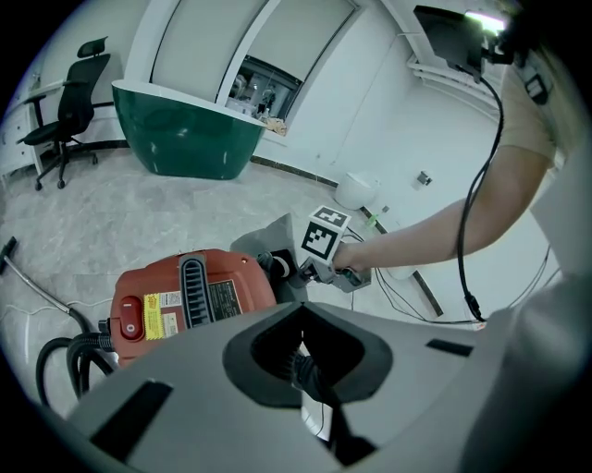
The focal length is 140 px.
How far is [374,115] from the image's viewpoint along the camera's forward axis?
157.1 cm

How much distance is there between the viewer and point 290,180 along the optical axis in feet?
5.73

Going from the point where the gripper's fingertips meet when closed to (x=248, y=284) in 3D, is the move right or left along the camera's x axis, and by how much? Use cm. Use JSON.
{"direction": "left", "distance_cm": 8.7}

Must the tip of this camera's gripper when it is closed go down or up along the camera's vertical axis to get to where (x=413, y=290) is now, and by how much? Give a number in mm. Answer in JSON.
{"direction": "down", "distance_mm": 628}

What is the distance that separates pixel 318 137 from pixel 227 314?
6.992 feet

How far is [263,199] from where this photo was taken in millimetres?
1168

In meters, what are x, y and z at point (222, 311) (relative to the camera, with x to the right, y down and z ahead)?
(-0.102, 0.100, 0.160)

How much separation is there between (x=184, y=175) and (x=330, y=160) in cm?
195.6

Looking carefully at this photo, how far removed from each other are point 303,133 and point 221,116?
3.988 feet

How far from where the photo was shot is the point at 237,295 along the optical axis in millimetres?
187

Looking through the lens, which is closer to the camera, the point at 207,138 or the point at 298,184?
the point at 207,138

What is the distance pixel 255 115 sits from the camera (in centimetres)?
132.1

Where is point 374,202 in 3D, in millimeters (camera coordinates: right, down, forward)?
(1250, -563, 2134)

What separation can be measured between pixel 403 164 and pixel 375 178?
0.51 meters

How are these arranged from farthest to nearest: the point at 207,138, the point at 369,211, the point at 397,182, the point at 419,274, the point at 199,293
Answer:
1. the point at 369,211
2. the point at 397,182
3. the point at 419,274
4. the point at 207,138
5. the point at 199,293

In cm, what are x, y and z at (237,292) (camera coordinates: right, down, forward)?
(-9.1, 8.3, 19.0)

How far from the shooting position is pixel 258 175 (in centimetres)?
143.3

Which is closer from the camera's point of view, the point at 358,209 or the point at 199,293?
the point at 199,293

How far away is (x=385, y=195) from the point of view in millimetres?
1982

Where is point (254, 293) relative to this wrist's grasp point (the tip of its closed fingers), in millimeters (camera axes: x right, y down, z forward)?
(-75, 34, 91)

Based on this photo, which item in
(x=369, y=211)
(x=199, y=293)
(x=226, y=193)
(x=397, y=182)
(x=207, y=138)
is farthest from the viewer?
(x=369, y=211)

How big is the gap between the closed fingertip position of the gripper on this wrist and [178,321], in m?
0.16

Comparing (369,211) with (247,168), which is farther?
(369,211)

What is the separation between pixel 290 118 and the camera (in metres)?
1.42

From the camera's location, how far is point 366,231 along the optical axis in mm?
1831

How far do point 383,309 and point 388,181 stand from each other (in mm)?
1905

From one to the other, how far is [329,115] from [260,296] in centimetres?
214.2
